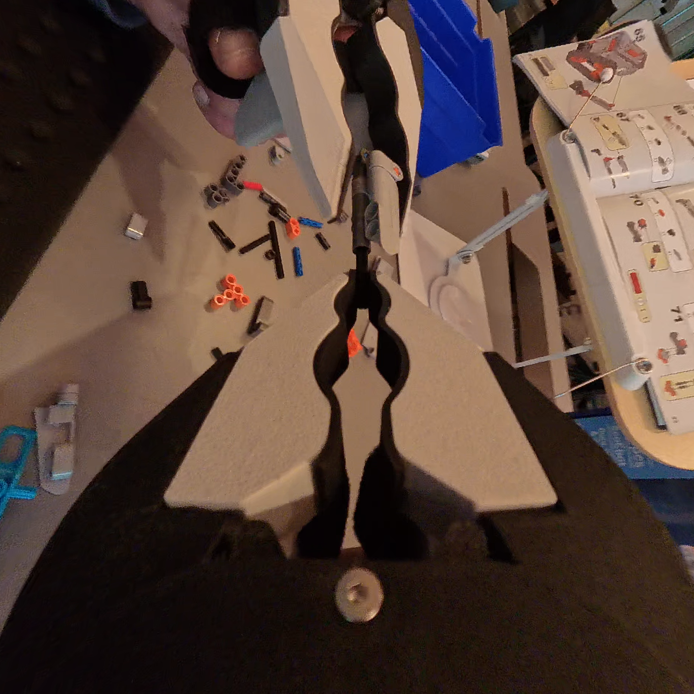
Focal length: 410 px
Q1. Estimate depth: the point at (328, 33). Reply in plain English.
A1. In this image, the depth of the point at (328, 33) is roughly 13.6 centimeters.

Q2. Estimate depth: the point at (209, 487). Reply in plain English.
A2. In this image, the depth of the point at (209, 487) is roughly 6.8 centimeters.

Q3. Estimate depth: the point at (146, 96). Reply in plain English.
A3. In this image, the depth of the point at (146, 96) is roughly 26.7 centimeters.

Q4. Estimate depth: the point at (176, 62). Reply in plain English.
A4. In this image, the depth of the point at (176, 62) is roughly 28.8 centimeters.

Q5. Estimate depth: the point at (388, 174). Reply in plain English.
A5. In this image, the depth of the point at (388, 174) is roughly 14.2 centimeters.

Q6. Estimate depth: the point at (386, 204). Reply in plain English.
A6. In this image, the depth of the point at (386, 204) is roughly 13.9 centimeters.

